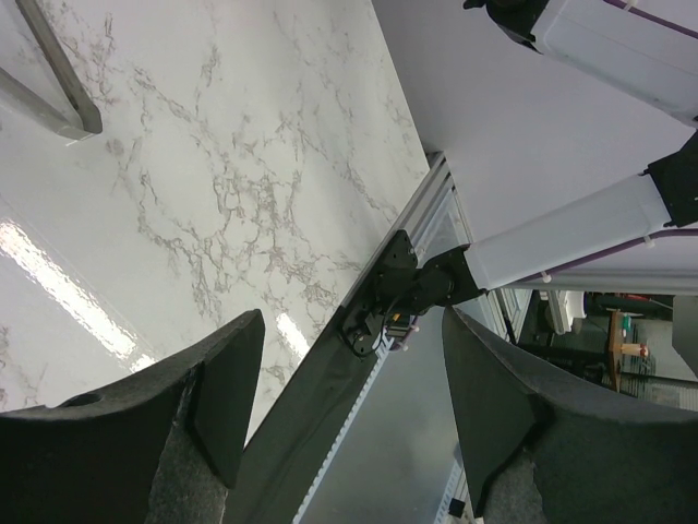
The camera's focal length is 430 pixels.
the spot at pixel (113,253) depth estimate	31.7 centimetres
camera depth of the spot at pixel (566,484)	6.2 centimetres
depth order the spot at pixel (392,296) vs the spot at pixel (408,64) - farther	the spot at pixel (408,64)
